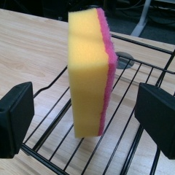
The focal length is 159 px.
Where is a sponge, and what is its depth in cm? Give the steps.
Position in the image: (89, 73)
Endpoints: (68, 73), (114, 73)
Apparent size = 114 - 68 = 46 px
Actual size: about 2.8 cm
Depth = focal length * actual size / apparent size = 159 * 2.8 / 46 = 9.7 cm
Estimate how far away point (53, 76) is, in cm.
28.8
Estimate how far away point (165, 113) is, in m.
0.074
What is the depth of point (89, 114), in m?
0.132
